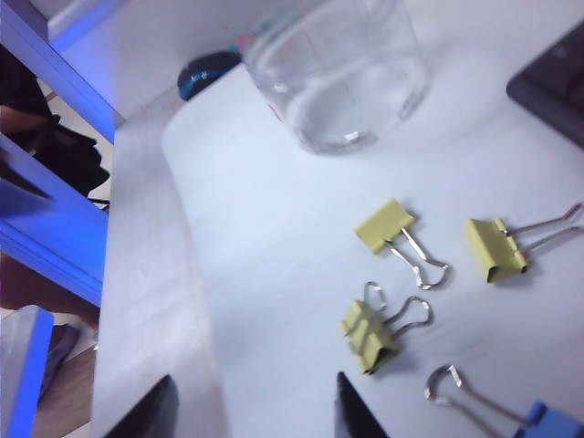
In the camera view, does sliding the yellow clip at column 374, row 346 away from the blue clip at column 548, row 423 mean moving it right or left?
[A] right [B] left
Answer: B
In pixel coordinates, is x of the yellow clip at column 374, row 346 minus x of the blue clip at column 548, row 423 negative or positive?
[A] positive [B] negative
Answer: B
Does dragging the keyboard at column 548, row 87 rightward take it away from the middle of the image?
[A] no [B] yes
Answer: B
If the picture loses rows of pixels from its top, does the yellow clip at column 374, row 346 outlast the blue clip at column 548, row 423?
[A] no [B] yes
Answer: A
